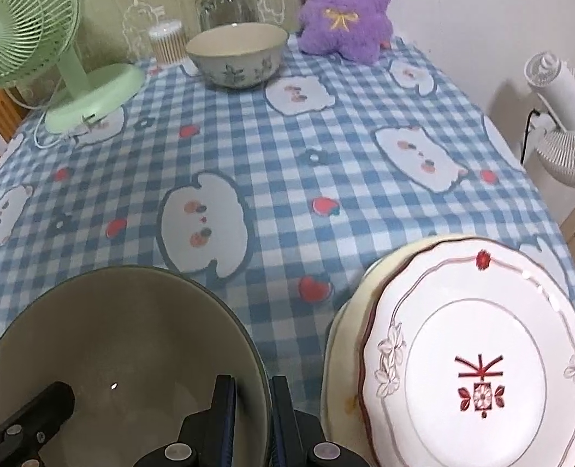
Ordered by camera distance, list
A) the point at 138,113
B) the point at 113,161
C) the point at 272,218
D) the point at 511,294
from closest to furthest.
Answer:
the point at 511,294
the point at 272,218
the point at 113,161
the point at 138,113

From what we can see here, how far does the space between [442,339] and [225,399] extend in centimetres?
15.0

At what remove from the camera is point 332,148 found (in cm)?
32.9

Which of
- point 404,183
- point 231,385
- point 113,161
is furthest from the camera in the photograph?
point 113,161

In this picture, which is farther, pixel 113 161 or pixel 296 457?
pixel 113 161

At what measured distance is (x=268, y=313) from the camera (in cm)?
22.9

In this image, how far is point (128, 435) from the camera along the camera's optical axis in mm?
129

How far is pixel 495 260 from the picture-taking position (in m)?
0.20

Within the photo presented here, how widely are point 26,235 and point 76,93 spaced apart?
0.828 ft

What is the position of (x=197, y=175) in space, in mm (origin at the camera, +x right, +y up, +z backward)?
(-84, 58, -313)

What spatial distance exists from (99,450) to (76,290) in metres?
0.08

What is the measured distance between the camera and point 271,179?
305mm

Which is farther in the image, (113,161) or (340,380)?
(113,161)

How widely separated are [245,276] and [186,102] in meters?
0.27

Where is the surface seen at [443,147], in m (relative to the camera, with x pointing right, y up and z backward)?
(0.173, 0.102, -0.339)

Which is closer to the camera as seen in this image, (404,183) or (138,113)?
(404,183)

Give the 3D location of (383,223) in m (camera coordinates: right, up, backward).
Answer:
(0.079, 0.010, -0.271)

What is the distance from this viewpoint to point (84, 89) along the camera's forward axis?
412 mm

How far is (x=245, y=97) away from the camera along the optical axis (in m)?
0.40

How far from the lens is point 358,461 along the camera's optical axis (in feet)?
0.22

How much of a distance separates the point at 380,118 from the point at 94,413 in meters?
0.38

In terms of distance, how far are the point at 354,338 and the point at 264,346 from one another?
2.77 inches

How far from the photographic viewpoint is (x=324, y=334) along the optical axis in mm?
219
